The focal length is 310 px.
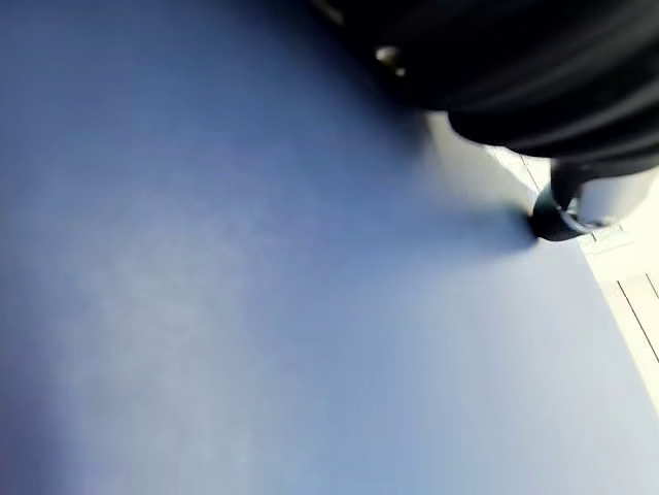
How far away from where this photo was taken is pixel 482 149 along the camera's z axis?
0.307ft

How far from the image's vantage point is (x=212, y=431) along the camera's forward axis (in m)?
0.033

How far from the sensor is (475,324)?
66mm

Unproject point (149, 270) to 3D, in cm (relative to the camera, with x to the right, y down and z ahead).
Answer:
(-2.4, 0.2, 3.9)

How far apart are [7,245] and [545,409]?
95 millimetres

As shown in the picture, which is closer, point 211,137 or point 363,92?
point 211,137

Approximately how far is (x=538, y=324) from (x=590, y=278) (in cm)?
5.9

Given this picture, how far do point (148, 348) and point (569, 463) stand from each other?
91 mm

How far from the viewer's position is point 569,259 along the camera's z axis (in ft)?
0.369

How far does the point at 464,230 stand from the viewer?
74mm

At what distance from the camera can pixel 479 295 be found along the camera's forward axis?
0.230ft

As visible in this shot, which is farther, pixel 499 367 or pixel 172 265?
pixel 499 367

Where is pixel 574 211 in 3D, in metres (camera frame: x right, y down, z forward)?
(0.059, -0.011, 0.078)

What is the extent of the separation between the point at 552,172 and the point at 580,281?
0.190 feet

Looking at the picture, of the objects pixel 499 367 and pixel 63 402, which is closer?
pixel 63 402

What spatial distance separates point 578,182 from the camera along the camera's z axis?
0.069 metres

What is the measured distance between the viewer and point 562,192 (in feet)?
0.250

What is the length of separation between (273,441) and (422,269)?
0.129 feet

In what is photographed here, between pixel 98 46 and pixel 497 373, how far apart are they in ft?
0.274

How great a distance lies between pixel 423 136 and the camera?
0.241 ft

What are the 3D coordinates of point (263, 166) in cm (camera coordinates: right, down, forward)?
(-1.1, -1.3, 4.5)
